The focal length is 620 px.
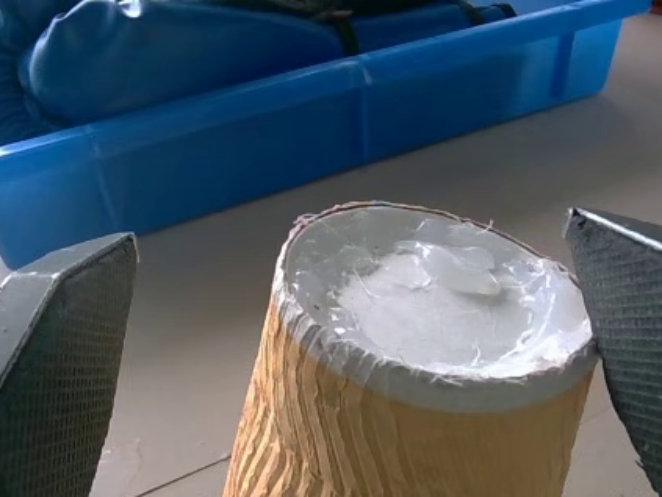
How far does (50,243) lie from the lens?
26.7 cm

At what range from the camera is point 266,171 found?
29.2 cm

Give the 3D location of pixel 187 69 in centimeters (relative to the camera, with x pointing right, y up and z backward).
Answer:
(-6.2, 7.8, -26.2)

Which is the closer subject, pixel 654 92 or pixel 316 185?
pixel 316 185

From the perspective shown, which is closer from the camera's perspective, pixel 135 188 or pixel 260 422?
pixel 260 422

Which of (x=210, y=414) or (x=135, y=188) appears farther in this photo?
(x=135, y=188)

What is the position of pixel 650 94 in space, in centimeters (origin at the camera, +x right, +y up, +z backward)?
(18.5, 9.0, -36.2)

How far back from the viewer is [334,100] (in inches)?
11.21

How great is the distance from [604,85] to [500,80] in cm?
9.4

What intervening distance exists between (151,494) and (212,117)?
0.495 feet

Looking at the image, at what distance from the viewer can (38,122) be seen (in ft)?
0.86

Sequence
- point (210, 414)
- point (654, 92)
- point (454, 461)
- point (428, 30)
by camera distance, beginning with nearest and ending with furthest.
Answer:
point (454, 461)
point (210, 414)
point (428, 30)
point (654, 92)

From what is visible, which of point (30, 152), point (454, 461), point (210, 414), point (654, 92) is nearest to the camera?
point (454, 461)

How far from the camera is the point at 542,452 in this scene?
0.10m

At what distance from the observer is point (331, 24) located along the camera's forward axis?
0.30m

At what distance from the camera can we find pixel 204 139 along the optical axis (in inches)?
10.51

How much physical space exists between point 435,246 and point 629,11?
28.8cm

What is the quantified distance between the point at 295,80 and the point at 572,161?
0.14 metres

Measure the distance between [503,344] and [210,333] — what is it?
14.9 centimetres

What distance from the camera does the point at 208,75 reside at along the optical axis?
10.55 inches

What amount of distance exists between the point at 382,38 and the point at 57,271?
0.874ft

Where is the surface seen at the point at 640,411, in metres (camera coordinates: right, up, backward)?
(0.041, -0.022, -0.085)

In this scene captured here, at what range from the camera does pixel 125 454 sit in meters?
0.18
